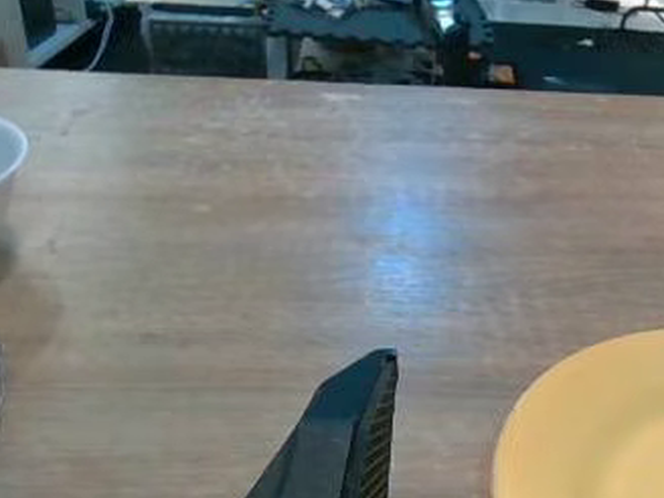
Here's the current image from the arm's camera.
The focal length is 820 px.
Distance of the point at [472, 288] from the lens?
0.378 m.
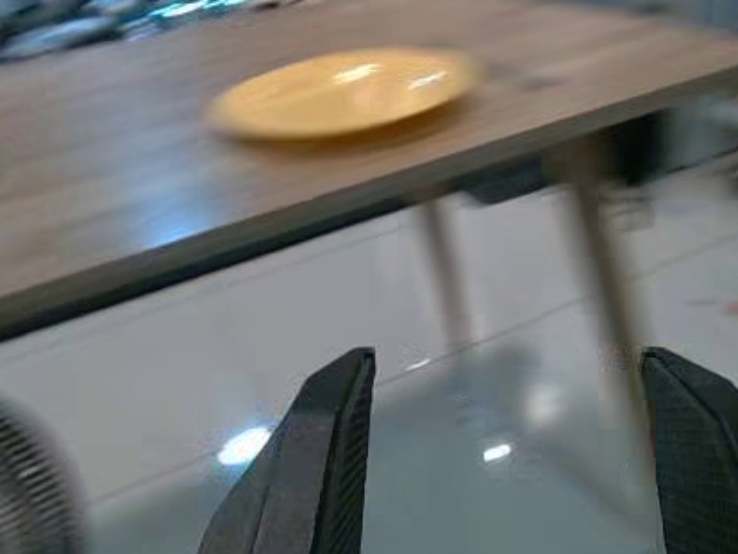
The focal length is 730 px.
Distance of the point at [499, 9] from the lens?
0.815 m.
